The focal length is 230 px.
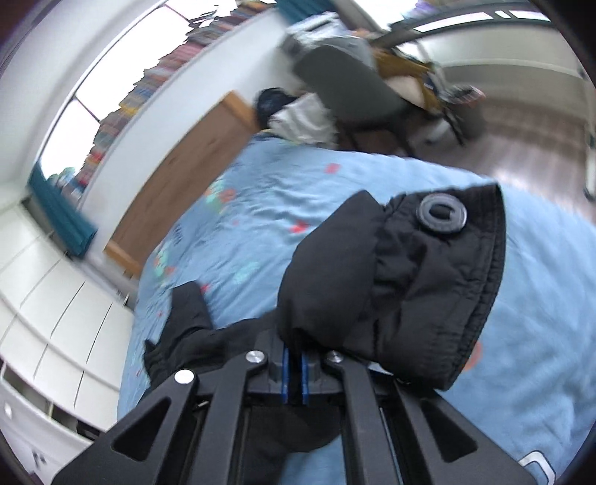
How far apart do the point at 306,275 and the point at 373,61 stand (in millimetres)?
1020

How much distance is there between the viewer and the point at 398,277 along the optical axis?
7.5 cm

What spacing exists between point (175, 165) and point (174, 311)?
4.113 ft

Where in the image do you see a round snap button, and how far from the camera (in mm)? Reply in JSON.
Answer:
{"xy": [443, 213], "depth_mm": 79}

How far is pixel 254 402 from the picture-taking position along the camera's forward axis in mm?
64

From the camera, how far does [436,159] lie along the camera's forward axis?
3.375 feet

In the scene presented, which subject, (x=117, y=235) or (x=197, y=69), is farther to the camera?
(x=117, y=235)

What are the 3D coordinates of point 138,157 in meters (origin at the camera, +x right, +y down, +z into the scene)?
(-1.102, -0.660, 1.236)

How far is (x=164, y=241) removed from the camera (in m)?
1.354

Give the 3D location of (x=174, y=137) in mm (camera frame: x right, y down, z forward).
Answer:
(-817, -777, 1257)

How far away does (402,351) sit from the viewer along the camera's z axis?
0.061m

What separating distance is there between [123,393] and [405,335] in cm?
119.8

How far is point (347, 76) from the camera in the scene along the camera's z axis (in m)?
0.707

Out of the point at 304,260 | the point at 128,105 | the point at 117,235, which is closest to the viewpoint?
the point at 304,260

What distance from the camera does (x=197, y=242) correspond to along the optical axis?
1.091 meters

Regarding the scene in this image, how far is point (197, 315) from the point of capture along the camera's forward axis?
1.474ft

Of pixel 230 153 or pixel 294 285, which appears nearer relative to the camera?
pixel 294 285

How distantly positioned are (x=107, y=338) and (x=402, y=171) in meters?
1.862

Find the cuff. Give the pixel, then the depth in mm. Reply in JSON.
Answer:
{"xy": [440, 291], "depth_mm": 67}
